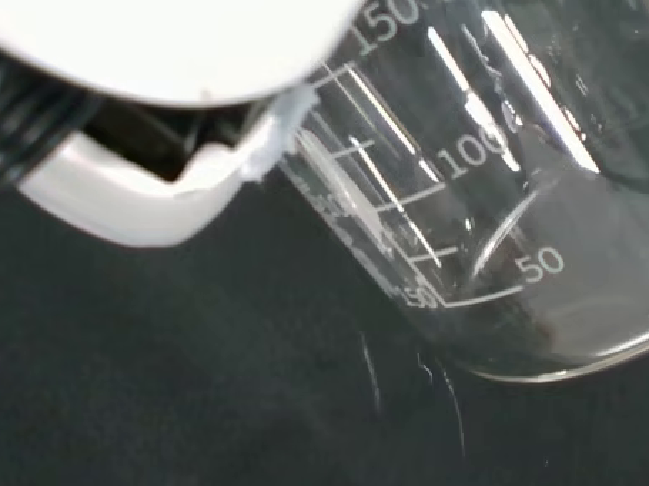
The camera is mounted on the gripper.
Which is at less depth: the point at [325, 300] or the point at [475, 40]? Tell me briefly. the point at [475, 40]
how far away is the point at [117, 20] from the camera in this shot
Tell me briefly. Depth: 119 mm.
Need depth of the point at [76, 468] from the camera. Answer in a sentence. The depth is 240 mm.
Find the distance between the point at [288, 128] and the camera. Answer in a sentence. It's about 136 mm away.
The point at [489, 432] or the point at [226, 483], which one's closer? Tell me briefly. the point at [226, 483]
